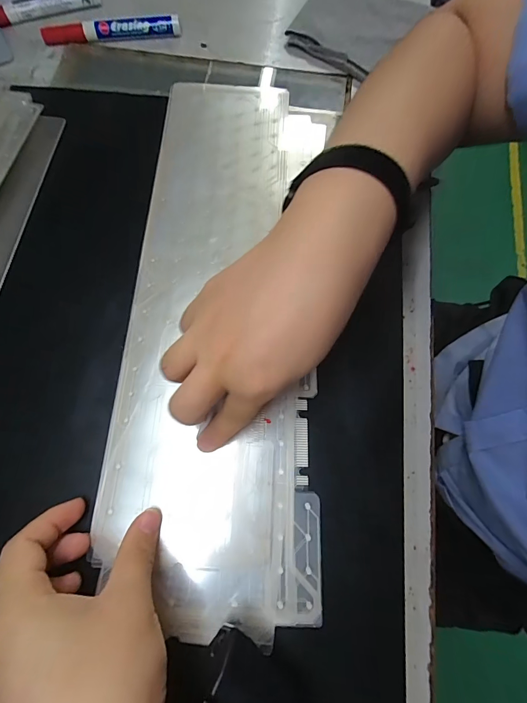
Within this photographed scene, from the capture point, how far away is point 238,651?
181 millimetres

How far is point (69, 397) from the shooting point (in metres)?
0.858

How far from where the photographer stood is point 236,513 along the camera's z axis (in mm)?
229

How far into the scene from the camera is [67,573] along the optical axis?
0.704 ft

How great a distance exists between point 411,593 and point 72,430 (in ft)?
2.737

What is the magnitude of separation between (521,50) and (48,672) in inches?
16.06

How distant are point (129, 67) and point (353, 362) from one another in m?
0.384

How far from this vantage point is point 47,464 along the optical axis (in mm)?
796

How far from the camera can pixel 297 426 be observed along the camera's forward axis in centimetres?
24.9

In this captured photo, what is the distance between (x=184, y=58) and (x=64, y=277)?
38.0cm

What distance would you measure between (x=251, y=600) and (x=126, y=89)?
1.488 ft

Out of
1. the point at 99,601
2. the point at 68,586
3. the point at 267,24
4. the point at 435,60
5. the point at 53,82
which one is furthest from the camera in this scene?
the point at 267,24

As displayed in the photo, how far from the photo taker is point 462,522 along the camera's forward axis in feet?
1.301

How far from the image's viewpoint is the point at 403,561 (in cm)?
22.3

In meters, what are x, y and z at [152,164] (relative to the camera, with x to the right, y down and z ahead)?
(-0.141, -0.238, 0.447)

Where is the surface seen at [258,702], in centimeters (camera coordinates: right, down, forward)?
(-0.2, 17.2, 17.2)

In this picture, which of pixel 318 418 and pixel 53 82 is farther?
pixel 53 82

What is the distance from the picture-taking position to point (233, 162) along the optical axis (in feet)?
1.052

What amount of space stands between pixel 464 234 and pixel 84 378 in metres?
1.266

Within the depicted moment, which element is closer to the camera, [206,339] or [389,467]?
[206,339]

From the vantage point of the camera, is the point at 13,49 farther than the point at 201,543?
Yes

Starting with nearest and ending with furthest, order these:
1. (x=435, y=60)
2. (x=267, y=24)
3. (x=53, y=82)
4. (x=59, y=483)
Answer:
(x=435, y=60), (x=53, y=82), (x=267, y=24), (x=59, y=483)

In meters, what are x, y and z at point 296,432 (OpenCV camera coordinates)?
(0.023, 0.057, 0.248)
